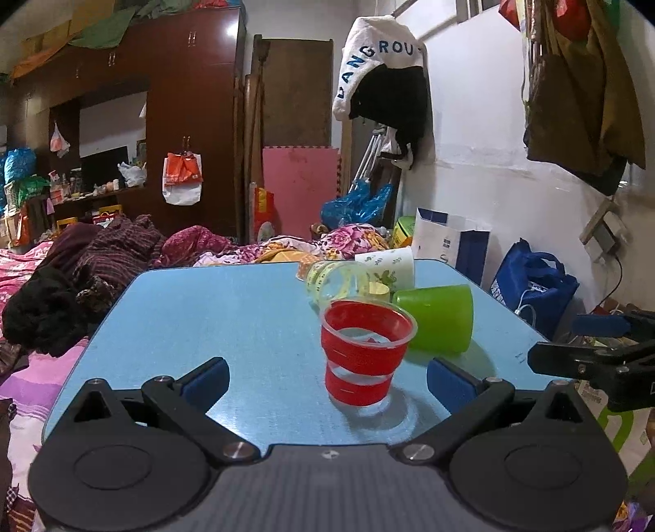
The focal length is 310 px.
**Point to the red cup. Answer in JSON.**
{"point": [364, 356]}

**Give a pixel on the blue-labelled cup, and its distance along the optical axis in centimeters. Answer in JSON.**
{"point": null, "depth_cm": null}

**Is a green cup visible? Answer in JSON.**
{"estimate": true}

